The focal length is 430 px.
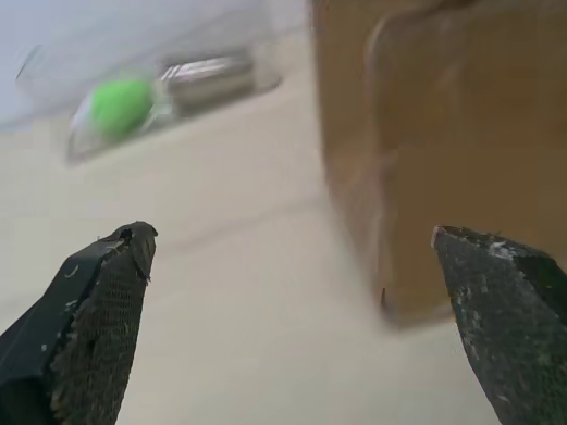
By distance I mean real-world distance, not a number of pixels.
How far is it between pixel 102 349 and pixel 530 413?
70mm

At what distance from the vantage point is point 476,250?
3.26 inches

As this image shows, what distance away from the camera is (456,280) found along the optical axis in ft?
0.307

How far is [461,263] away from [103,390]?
71mm

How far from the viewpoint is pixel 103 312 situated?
71 mm

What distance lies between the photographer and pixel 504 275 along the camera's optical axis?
0.076 meters

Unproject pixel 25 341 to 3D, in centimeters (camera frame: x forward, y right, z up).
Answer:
(5.9, -3.6, -1.8)

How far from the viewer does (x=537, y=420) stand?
70 millimetres

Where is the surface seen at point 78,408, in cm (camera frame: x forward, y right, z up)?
(6.2, -3.0, -2.9)

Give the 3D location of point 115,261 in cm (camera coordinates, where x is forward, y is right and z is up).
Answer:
(7.8, -3.1, -0.9)

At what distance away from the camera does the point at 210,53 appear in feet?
1.404

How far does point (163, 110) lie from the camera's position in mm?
430

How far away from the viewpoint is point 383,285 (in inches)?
6.91

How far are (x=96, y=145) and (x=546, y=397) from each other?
432 mm

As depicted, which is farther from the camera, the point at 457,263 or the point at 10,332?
the point at 457,263

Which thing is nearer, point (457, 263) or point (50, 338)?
point (50, 338)

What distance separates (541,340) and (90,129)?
16.84 inches

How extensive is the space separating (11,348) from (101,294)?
0.015 meters

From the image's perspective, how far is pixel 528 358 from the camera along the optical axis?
0.071 meters

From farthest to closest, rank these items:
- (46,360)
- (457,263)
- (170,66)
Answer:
(170,66) → (457,263) → (46,360)

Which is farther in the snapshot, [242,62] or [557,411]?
[242,62]

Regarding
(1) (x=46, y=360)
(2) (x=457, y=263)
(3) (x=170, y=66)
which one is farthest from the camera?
(3) (x=170, y=66)

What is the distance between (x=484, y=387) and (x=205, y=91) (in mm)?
401
